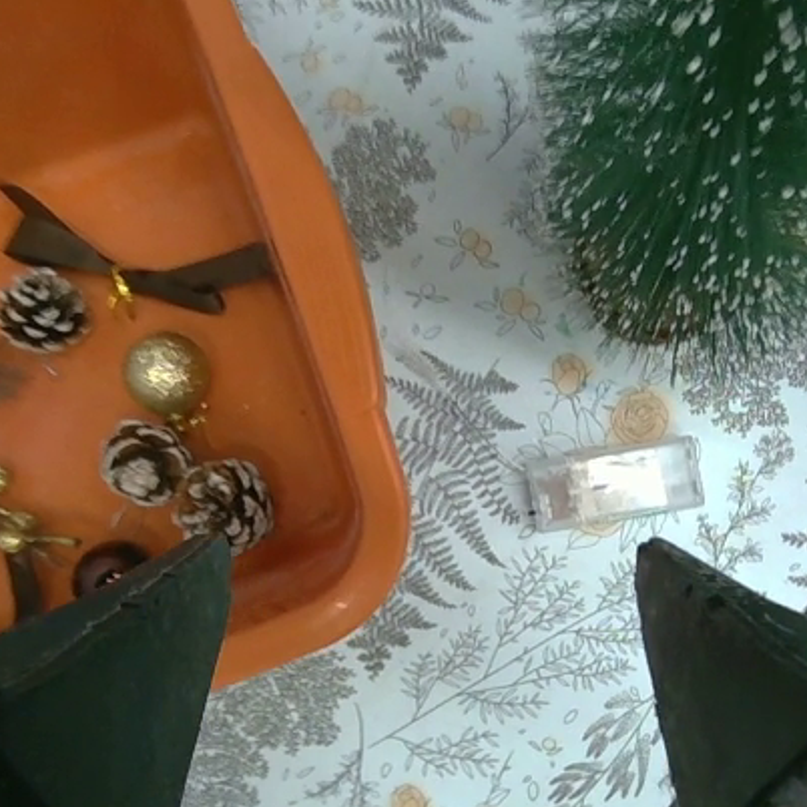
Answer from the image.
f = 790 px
Question: Hey, quick one: is the gold ball at pixel 165,368 or the orange tray at pixel 107,87 farther from the gripper's fingertips?
Answer: The orange tray.

Question: Distance check: which is farther from the gripper's fingertips, the bristly tree at pixel 759,123 or the frosted pine cone at pixel 227,498?
Answer: The frosted pine cone.

